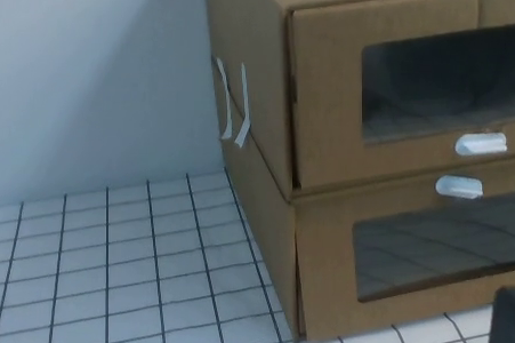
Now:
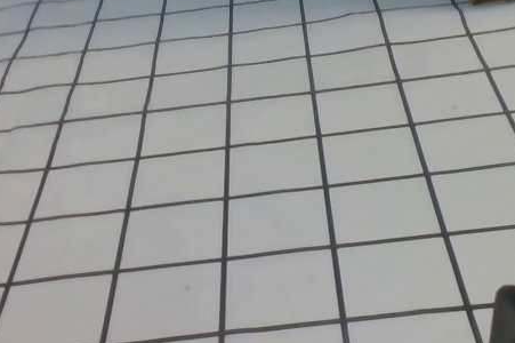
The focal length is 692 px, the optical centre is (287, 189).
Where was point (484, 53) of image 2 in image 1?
out of view
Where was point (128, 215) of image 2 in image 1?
out of view
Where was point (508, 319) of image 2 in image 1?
on the gripper
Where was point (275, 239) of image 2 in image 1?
out of view
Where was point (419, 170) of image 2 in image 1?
out of view
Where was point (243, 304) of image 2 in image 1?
out of view
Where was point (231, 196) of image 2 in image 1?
out of view
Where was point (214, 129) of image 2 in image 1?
out of view
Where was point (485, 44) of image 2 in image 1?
out of view
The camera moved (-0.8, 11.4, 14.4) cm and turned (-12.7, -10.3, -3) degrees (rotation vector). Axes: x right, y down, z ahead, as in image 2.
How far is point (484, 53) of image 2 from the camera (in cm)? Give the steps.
Match in image 1: out of view, so can't triangulate
Depth by eye: about 38.3 cm
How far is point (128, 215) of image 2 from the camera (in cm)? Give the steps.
Match in image 1: out of view, so can't triangulate
Depth by eye: about 32.1 cm
